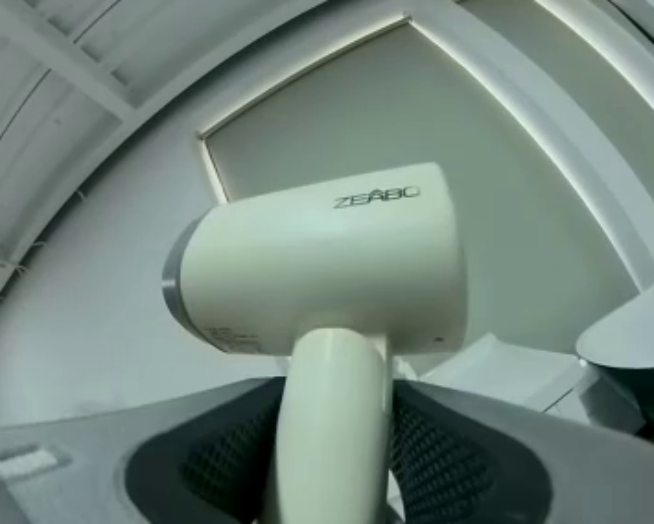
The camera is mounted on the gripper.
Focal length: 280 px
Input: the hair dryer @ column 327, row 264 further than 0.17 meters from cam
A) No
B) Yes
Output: A) No
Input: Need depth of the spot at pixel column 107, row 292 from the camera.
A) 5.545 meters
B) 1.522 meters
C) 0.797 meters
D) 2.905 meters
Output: B) 1.522 meters
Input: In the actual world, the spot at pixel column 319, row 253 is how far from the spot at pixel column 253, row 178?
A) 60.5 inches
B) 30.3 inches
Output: A) 60.5 inches
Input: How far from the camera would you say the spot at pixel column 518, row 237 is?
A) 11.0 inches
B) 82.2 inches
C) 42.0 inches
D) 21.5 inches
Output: C) 42.0 inches
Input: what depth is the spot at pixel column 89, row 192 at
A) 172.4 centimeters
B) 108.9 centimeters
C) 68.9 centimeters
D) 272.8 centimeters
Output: A) 172.4 centimeters
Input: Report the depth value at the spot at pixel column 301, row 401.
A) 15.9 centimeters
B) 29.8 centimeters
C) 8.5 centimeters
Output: C) 8.5 centimeters
